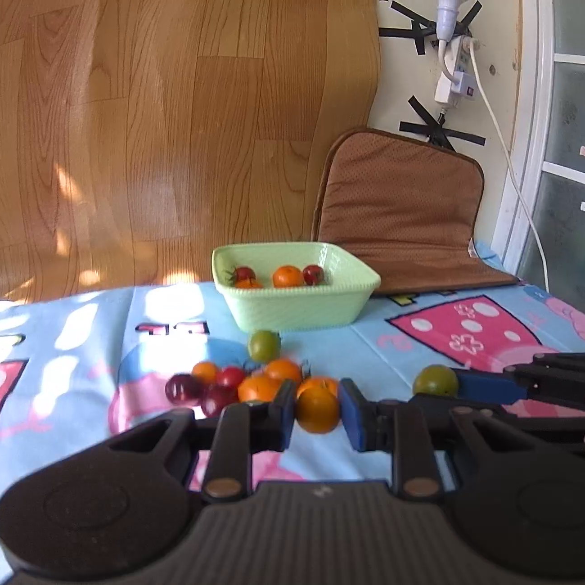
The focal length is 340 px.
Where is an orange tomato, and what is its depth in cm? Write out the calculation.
Pixel: (287, 277)
Edges: (272, 276), (302, 275)
Apparent size = sqrt((302 - 272)^2 + (276 - 275)^2) = 30 px
Physical size: about 3.7 cm
Distance = focal length * physical size / apparent size = 340 * 3.7 / 30 = 41.9 cm
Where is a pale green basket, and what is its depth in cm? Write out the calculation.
Pixel: (335, 303)
Edges: (217, 289), (380, 282)
Apparent size = sqrt((380 - 217)^2 + (289 - 282)^2) = 163 px
Physical size: about 16.2 cm
Distance = focal length * physical size / apparent size = 340 * 16.2 / 163 = 33.8 cm
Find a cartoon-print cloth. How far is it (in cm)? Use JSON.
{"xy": [47, 378], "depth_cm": 22.1}
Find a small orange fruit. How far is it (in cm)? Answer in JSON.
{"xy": [317, 407], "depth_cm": 13.8}
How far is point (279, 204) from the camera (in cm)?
49.6
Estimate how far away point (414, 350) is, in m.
0.332
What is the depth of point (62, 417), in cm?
19.0
